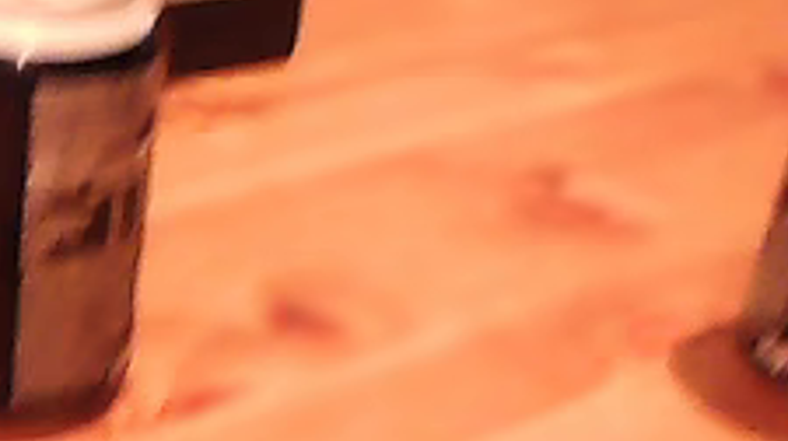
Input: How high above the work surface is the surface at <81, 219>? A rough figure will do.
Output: approximately 6 centimetres
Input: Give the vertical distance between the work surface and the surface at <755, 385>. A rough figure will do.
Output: approximately 0 centimetres
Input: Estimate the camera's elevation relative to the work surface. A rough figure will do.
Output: approximately 24 centimetres
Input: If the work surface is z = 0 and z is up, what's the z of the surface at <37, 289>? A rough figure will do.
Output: approximately 4 centimetres
